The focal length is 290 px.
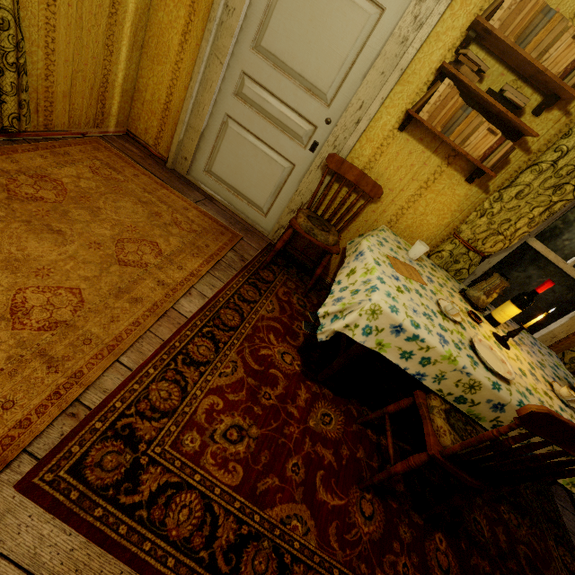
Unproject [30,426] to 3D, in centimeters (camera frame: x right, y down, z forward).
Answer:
(-101, 55, 113)

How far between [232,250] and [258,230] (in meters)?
0.59

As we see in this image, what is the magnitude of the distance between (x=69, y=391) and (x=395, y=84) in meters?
2.83

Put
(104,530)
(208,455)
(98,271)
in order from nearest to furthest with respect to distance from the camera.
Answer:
(104,530) → (208,455) → (98,271)

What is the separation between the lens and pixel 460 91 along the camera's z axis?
6.83ft

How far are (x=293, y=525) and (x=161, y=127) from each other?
11.2 ft

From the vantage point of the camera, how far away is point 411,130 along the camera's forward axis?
2281 mm

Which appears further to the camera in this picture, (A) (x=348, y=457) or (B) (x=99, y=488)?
(A) (x=348, y=457)

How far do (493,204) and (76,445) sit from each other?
295 cm

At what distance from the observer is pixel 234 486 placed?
1.36 meters

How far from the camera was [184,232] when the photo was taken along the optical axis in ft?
8.00

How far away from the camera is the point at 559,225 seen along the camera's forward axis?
233cm

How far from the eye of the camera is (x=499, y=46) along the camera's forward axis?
1803 millimetres

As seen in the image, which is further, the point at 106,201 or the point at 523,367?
the point at 106,201

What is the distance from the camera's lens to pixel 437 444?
1438mm

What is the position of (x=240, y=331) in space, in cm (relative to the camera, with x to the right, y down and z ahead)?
(-33, 31, 203)

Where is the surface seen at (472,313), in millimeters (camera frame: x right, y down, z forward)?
(1353, 188, 2107)

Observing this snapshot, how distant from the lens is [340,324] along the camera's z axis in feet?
5.04

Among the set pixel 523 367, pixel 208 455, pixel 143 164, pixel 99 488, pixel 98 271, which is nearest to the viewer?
pixel 99 488

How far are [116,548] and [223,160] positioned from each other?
2927mm

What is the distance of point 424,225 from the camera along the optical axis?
259 cm

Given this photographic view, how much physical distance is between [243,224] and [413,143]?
173 centimetres
